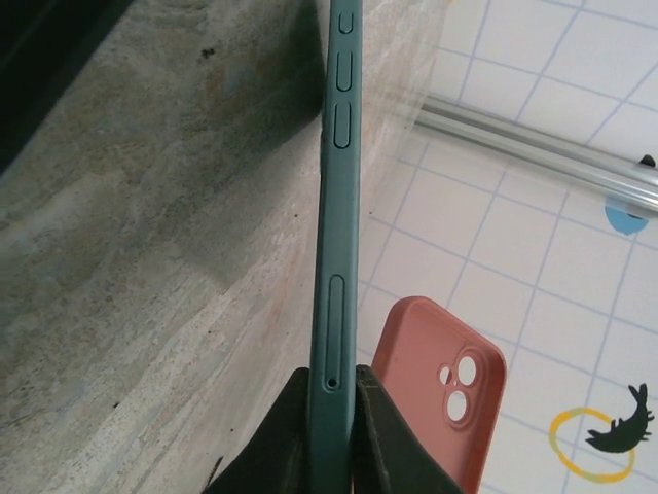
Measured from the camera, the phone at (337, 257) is 0.08 metres away.
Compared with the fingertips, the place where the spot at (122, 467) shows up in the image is lower.
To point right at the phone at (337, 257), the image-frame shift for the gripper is up.
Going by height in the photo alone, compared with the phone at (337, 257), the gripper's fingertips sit lower.
